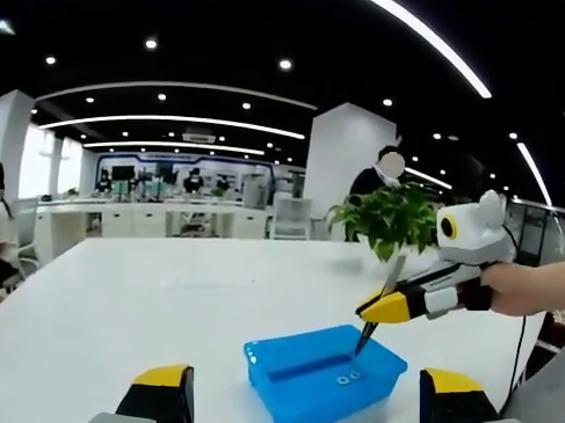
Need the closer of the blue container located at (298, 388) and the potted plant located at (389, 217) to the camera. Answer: the blue container
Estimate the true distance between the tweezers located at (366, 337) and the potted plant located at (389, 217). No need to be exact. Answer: 0.5 m
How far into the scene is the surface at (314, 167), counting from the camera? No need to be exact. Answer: 3.8 m
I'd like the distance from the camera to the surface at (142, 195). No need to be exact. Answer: 4.7 m
